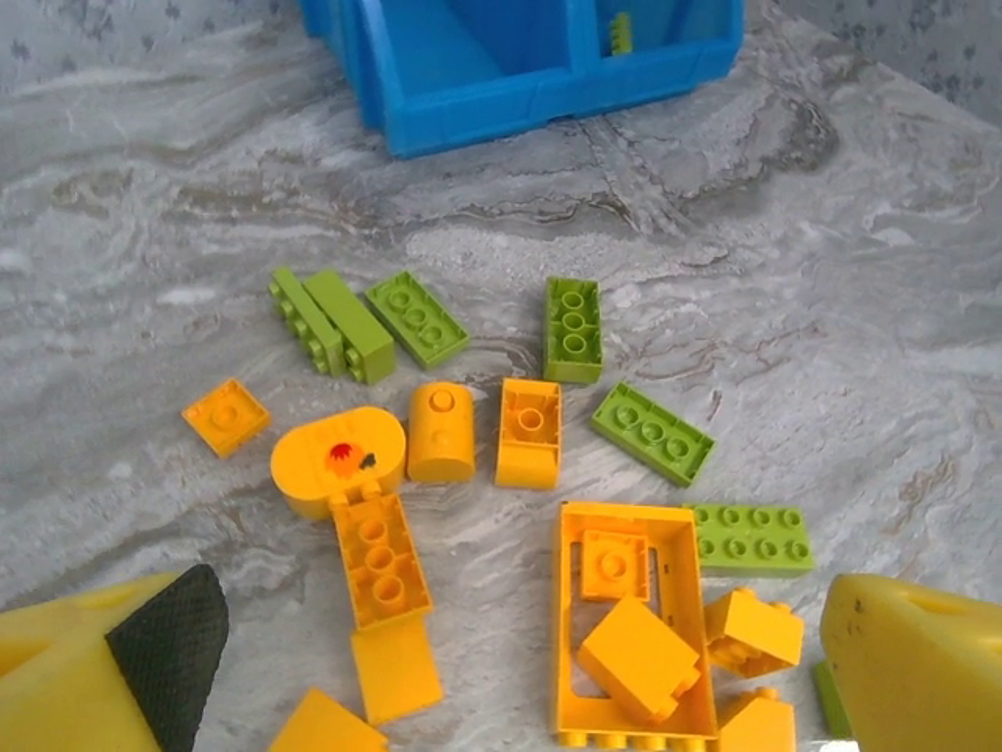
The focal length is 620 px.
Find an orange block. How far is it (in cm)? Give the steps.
Location: (753, 635)
Endpoints: (708, 636), (803, 626)
Span in pixels = √((803 - 708)² + (636 - 626)²) = 96 px
Real span ≈ 3.9 cm
Distance from the camera = focal length · real span / span in pixels = 620 · 3.9 / 96 = 25.2 cm
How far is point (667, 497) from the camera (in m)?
0.332
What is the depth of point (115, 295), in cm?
36.3
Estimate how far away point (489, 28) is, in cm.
52.1
